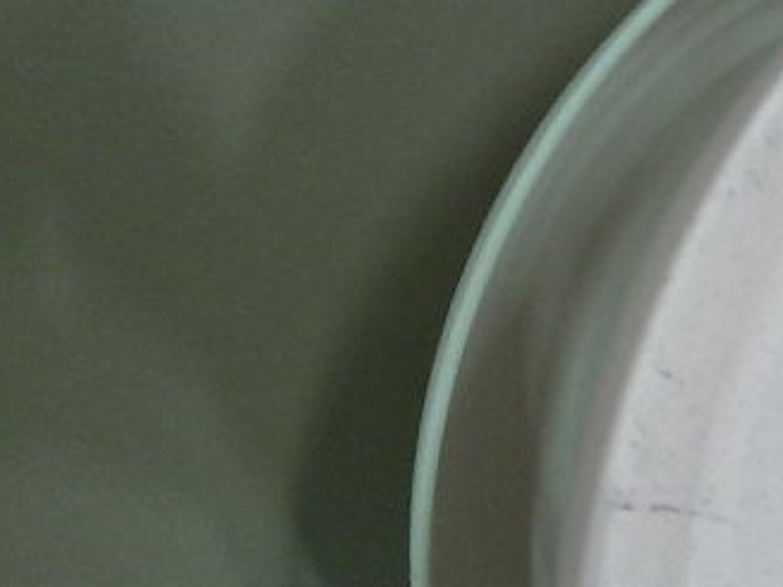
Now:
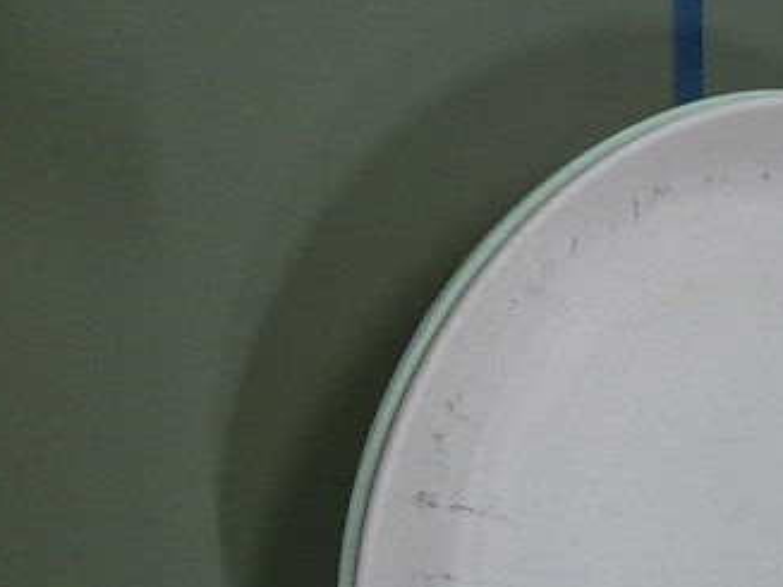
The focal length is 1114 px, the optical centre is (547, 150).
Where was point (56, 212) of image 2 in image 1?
out of view
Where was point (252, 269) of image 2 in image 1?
[296, 58]
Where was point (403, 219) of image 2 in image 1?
[507, 0]
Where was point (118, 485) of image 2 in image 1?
[110, 350]
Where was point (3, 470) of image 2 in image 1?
out of view
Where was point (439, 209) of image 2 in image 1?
out of view
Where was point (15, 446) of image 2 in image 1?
out of view
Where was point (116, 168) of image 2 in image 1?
out of view
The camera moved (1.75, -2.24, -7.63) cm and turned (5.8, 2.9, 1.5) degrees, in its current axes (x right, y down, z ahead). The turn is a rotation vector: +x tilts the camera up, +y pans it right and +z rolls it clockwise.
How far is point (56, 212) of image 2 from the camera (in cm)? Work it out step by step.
Match in image 1: out of view, so can't triangulate
Estimated depth ≈ 23.2 cm
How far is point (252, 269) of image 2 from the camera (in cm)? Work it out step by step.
Match in image 1: (296, 58)
Lens distortion: small
With the camera's turn undone = (296, 58) rotated by (-5.8, -2.9, -1.5) degrees = (236, 178)
Shift in y = 178 - 269 = -91 px
Pixels from centre = 178 - 150 = 28 px
Depth = (focal length × move down - pixels from centre × move ahead) / shift = (1114 × (-2.24) - 28 × (-7.63)) / (-91) = (-2495.36 - (-213.64)) / (-91) = -2281.72 / (-91) = 25.1 cm
